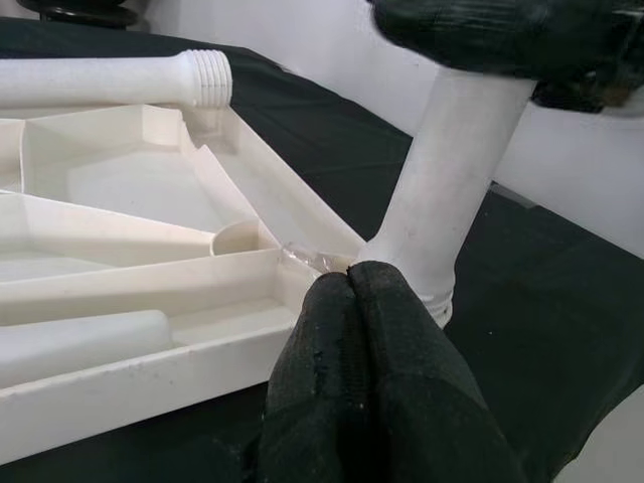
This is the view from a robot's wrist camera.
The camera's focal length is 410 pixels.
> Which one is less deep in the scene, the spot at <388, 362> or the spot at <71, 313>?
the spot at <388, 362>
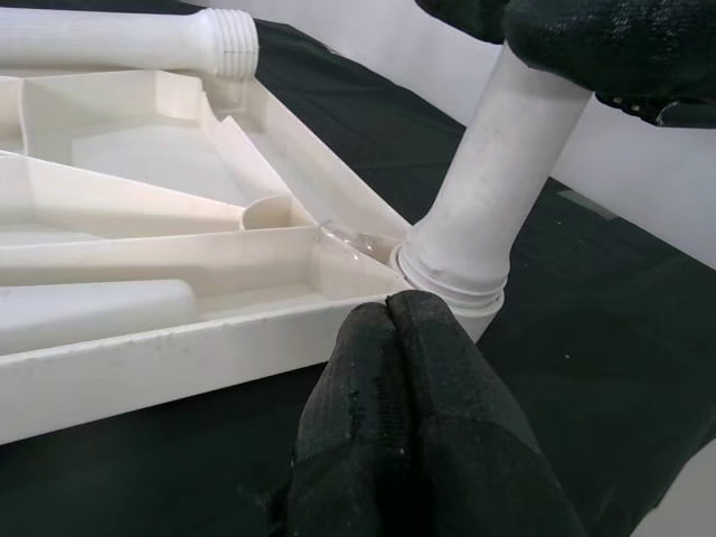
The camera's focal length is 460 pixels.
> Which one is less deep in the scene, the spot at <225, 142> or the spot at <99, 292>?
the spot at <99, 292>
